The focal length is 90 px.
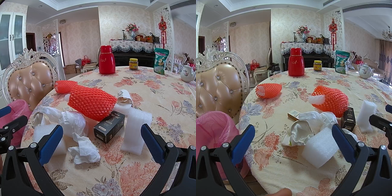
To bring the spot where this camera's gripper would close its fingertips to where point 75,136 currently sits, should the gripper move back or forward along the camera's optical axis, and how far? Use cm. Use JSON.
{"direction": "forward", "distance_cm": 5.1}

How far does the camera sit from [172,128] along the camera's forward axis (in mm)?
204

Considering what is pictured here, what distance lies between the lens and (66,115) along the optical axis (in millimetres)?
209

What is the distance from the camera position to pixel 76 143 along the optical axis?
214 mm

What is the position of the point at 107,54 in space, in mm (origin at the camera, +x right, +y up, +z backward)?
(69, 334, -662)

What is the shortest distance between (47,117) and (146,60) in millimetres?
2629

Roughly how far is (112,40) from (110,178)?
102.22 inches

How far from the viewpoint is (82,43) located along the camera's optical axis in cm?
356.6

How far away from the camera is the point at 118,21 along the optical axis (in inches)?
79.42

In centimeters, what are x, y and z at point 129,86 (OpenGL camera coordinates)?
(17.7, 6.3, -49.2)

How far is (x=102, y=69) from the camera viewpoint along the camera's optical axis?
0.72m

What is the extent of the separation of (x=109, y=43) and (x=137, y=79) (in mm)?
2365

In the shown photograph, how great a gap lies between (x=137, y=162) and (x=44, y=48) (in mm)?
4001

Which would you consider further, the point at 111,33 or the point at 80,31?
the point at 80,31

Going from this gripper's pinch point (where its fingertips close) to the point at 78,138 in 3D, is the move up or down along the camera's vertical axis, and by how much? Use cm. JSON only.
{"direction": "down", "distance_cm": 4.4}

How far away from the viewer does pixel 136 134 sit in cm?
17.2

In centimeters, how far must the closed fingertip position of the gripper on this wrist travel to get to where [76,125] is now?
9.8

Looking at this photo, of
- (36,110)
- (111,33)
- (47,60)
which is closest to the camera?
(36,110)

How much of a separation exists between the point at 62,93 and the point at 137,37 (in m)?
2.62

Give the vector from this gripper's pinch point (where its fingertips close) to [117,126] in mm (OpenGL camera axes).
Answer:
(40, -34, -92)

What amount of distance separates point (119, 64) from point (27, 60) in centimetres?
215.2

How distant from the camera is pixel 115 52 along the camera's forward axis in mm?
2235

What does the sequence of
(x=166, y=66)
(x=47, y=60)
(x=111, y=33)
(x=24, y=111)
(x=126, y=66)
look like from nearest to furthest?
(x=24, y=111), (x=47, y=60), (x=126, y=66), (x=166, y=66), (x=111, y=33)

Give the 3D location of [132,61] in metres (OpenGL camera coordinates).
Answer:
(0.318, 0.338, -0.768)

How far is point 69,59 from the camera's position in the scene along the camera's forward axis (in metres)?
3.95

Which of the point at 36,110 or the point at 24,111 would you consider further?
the point at 36,110

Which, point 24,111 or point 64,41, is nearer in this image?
point 24,111
